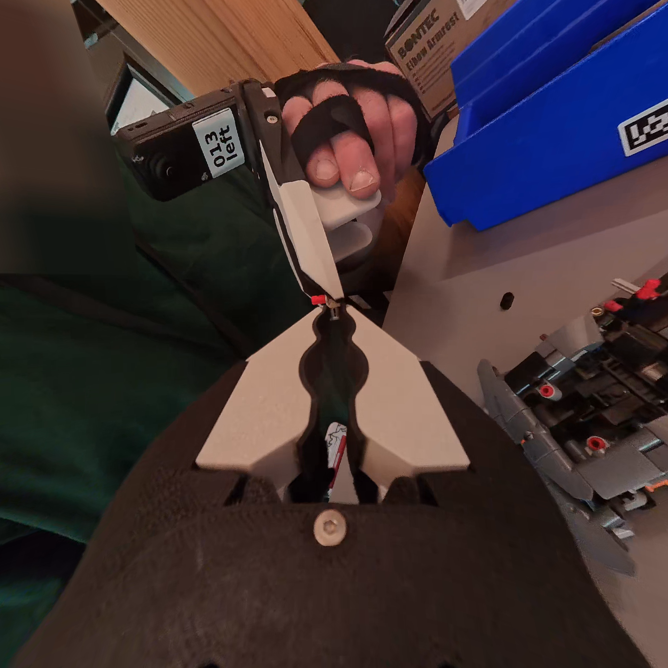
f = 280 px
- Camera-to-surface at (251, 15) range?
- 42.6 centimeters
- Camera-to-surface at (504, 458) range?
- 6.5 centimeters
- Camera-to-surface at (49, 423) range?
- 20.1 centimeters
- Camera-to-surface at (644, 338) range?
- 13.3 centimeters
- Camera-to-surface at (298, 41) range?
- 47.8 centimeters
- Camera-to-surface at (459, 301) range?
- 28.1 centimeters
